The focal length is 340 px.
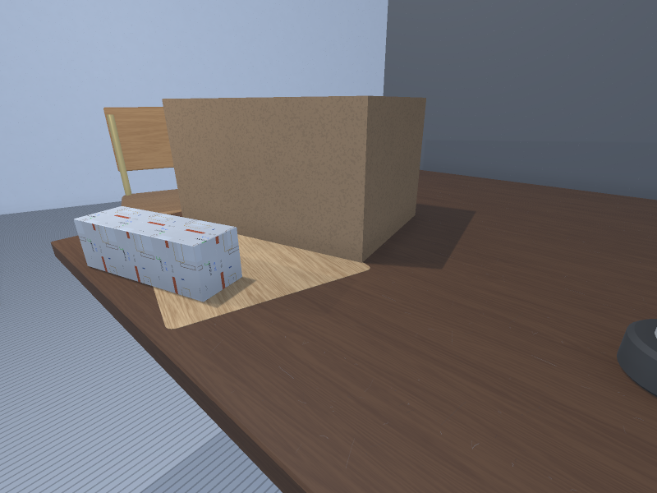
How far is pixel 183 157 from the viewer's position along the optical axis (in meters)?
0.606

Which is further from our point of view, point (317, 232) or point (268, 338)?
point (317, 232)

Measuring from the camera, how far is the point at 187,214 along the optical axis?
0.654 metres

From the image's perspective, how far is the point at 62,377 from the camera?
117.8cm

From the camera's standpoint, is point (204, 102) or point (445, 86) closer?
point (204, 102)

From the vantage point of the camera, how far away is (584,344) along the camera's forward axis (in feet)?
1.071

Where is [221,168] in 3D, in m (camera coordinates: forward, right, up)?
(0.569, -0.177, 0.130)

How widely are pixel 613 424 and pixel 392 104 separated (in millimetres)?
420

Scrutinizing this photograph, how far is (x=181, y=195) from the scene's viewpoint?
0.643 meters

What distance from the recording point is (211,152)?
0.568 m

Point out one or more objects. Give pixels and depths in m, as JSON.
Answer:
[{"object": "box", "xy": [162, 250], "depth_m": 0.398}]

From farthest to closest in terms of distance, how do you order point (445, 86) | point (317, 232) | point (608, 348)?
point (445, 86), point (317, 232), point (608, 348)

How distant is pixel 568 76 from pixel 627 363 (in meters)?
0.831

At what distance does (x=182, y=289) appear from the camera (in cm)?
40.7

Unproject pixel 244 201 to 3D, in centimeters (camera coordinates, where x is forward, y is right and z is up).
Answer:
(56.9, -13.9, 7.4)

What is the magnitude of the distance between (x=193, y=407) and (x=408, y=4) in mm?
1395

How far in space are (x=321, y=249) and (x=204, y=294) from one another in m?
0.190

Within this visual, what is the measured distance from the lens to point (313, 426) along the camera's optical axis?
0.246m
